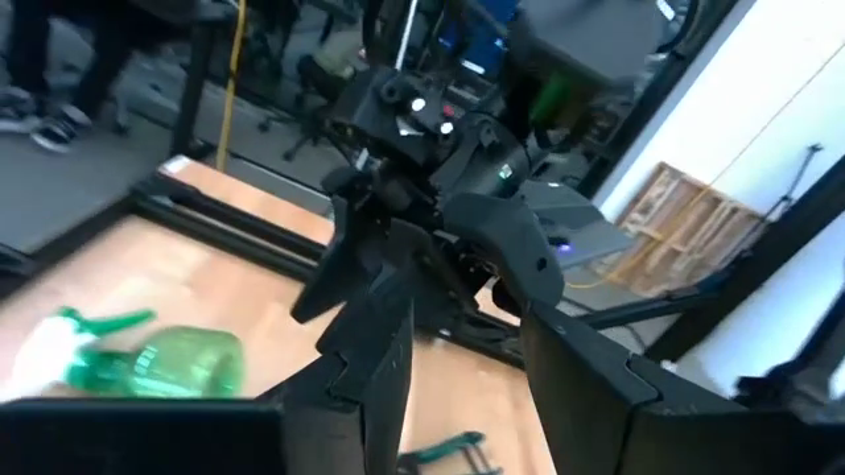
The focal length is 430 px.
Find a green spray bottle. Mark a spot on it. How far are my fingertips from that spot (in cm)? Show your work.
Where the fingertips would meet: pixel (466, 316), depth ≈ 11.0 cm
Green spray bottle: pixel (186, 362), depth ≈ 31.0 cm
Forward = object depth - fingertip depth = 31.0 - 11.0 = 20.0 cm
Right of the fingertips ≈ -18.5 cm
Down from the fingertips ≈ 6.9 cm
Straight-line distance = sqrt(forward^2 + right^2 + down^2) = sqrt(20.0^2 + (-18.5)^2 + 6.9^2) = 28.1 cm
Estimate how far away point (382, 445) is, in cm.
7.1
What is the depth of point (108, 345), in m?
0.37
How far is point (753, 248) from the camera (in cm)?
52.4
